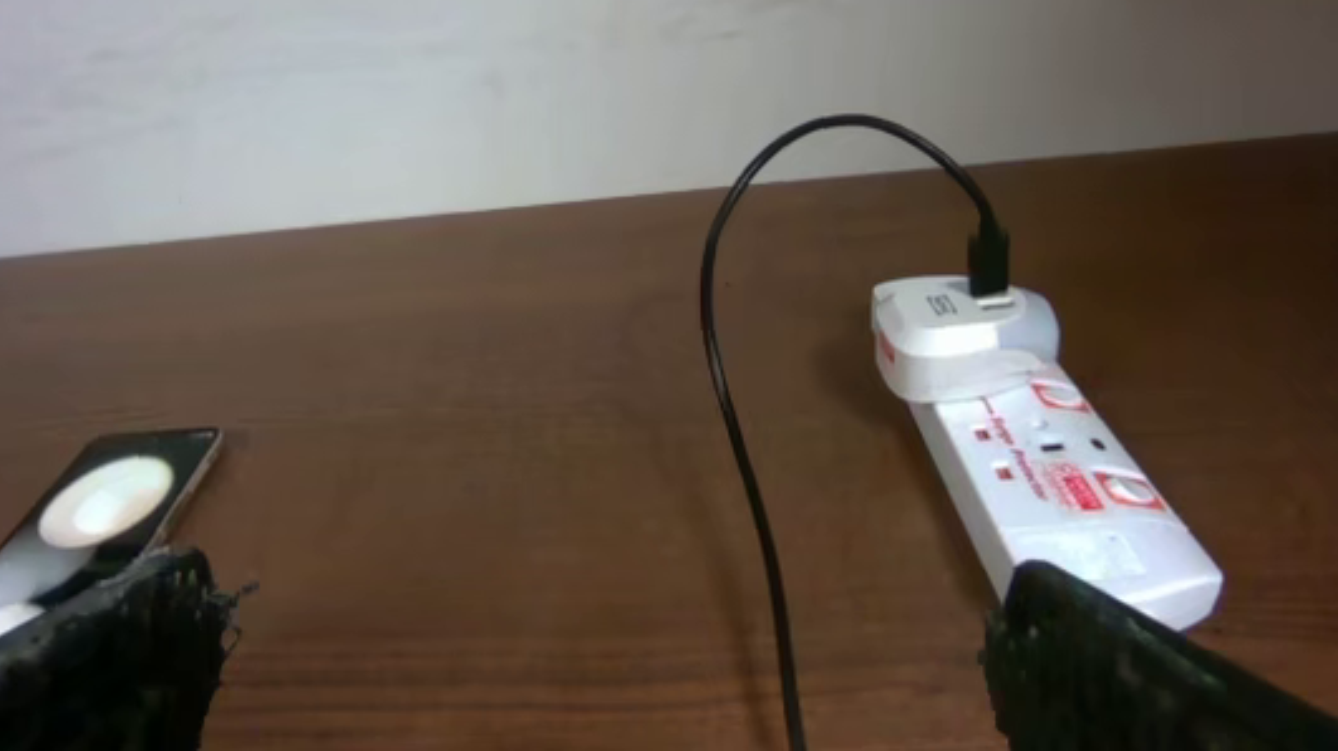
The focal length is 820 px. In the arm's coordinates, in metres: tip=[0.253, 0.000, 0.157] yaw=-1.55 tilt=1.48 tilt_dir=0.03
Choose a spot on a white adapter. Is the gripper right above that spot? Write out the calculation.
White adapter: pixel (956, 328)
Where the gripper would land: below the picture
Error right in the picture ≈ 0.125 m
Error up in the picture ≈ 0.217 m
Picture right, in the arm's axes = (cos(yaw), sin(yaw)) = (cos(-1.55), sin(-1.55)) = (0.021, -1.000)
Picture up, in the arm's axes = (-sin(yaw), cos(yaw)) = (1.000, 0.021)
Move = error right × picture right + error up × picture up = 0.125 × (0.021, -1.000) + 0.217 × (1.000, 0.021) = (0.220, -0.120) m
New position = tip + move = (0.253, 0.000) + (0.220, -0.120) = (0.473, -0.120) m
Length of the move = √(0.220² + (-0.120)²) = 0.251 m
Lined up (within 0.02 m)? 0.251 ≥ 0.02, so no
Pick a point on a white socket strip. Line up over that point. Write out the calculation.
White socket strip: pixel (1057, 480)
Where the gripper would land: below the picture
Error right in the picture ≈ 0.143 m
Error up in the picture ≈ 0.159 m
Picture right, in the arm's axes = (cos(yaw), sin(yaw)) = (cos(-1.55), sin(-1.55)) = (0.021, -1.000)
Picture up, in the arm's axes = (-sin(yaw), cos(yaw)) = (1.000, 0.021)
Move = error right × picture right + error up × picture up = 0.143 × (0.021, -1.000) + 0.159 × (1.000, 0.021) = (0.162, -0.140) m
New position = tip + move = (0.253, 0.000) + (0.162, -0.140) = (0.415, -0.140) m
Length of the move = √(0.162² + (-0.140)²) = 0.214 m
Lined up before the move (within 0.02 m)? 0.214 ≥ 0.02, so no
